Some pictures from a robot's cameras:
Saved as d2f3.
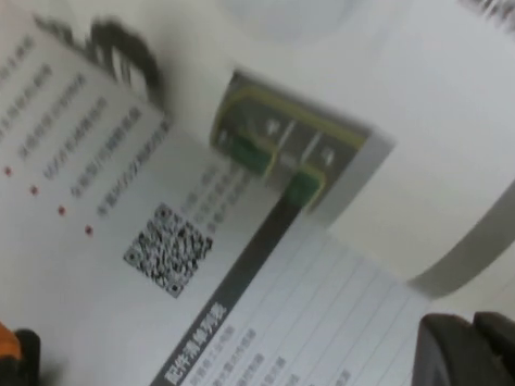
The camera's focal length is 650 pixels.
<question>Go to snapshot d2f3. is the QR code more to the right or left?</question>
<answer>left</answer>
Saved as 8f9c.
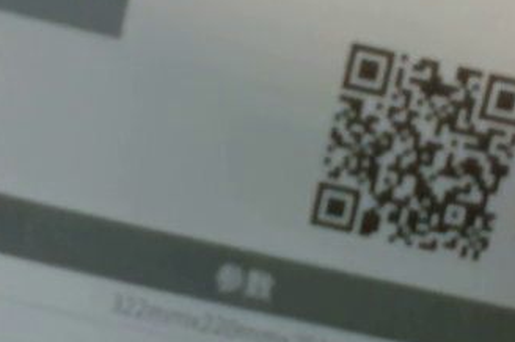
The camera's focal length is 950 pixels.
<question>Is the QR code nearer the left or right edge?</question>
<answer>right</answer>
